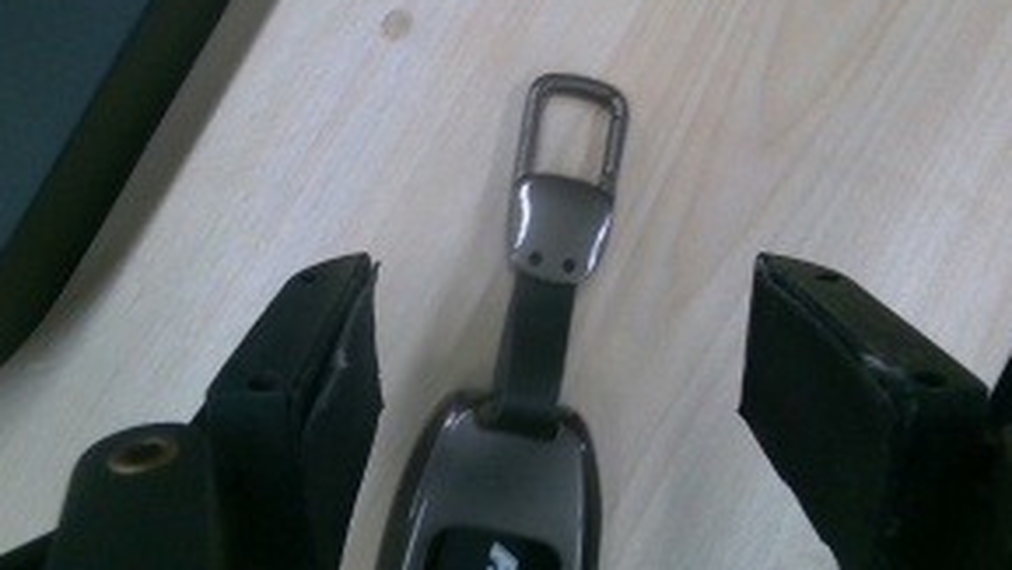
Query: Edge to edge, how wide is the metal buckle at 558,204, in centimeters?
Result: Around 2.0 cm
Query: How long do you think the metal buckle at 558,204 is, in centimeters?
Result: Around 4.3 cm
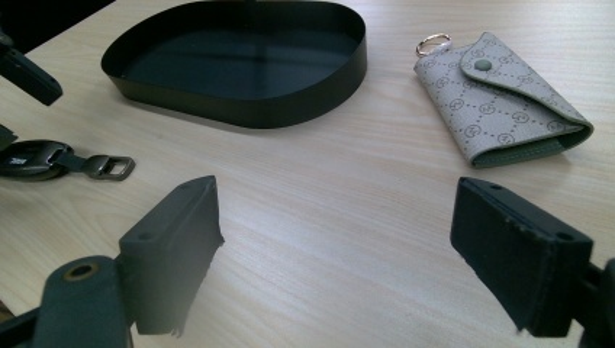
Query: Edge to edge, how wide is the grey patterned key pouch, in centimeters?
Result: Around 6.3 cm
